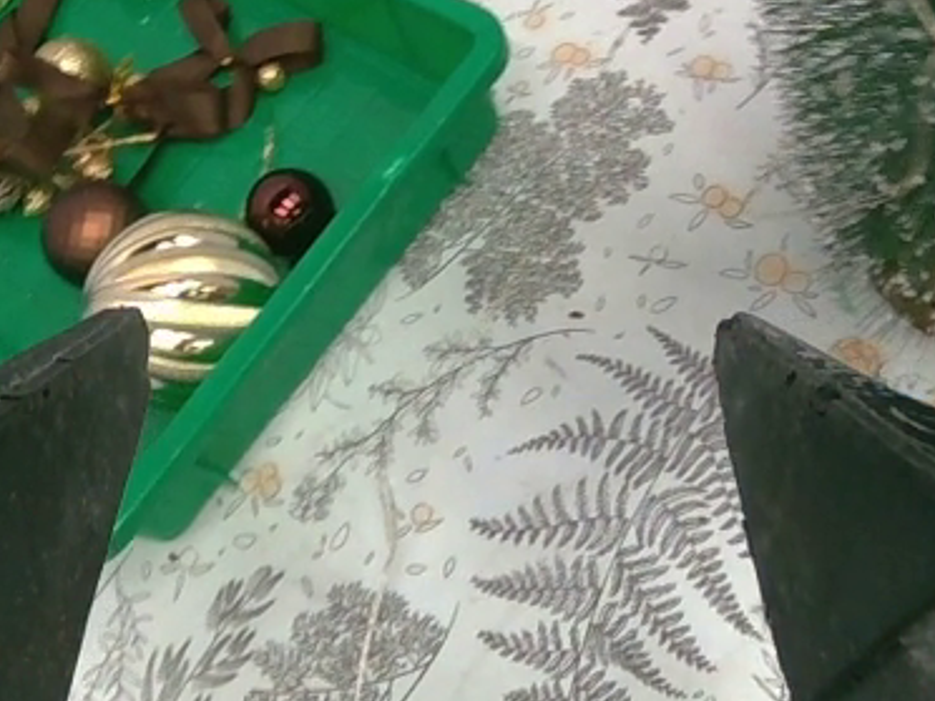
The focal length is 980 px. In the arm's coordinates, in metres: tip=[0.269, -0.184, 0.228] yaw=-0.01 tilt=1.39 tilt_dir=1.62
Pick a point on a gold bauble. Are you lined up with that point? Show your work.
Gold bauble: pixel (179, 287)
Spot straight below the gripper: (618, 568)
Gap right in the picture ≈ -0.138 m
Gap up in the picture ≈ 0.089 m
Picture right, in the arm's axes = (cos(yaw), sin(yaw)) = (cos(-0.01), sin(-0.01)) = (1.000, -0.010)
Picture up, in the arm's axes = (-sin(yaw), cos(yaw)) = (0.010, 1.000)
Move = gap right · picture right + gap up · picture up = -0.138 · (1.000, -0.010) + 0.089 · (0.010, 1.000) = (-0.137, 0.090) m
New position = tip + move = (0.269, -0.184) + (-0.137, 0.090) = (0.132, -0.094) m
Length of the move = √((-0.137)² + 0.090²) = 0.164 m
Lined up (within 0.02 m)? 0.164 ≥ 0.02, so no
